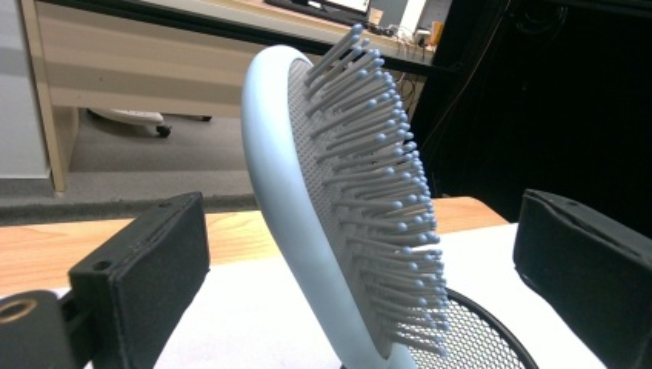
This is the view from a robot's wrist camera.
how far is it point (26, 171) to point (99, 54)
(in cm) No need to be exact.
Just about 46 cm.
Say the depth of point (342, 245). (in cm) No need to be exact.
I'd say 8 cm.
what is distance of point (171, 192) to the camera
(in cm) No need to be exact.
Roughly 136 cm from the viewpoint.
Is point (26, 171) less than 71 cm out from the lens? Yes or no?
No.
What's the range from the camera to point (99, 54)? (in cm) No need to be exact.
It's 103 cm away.
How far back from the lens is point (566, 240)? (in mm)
It's about 77 mm away.
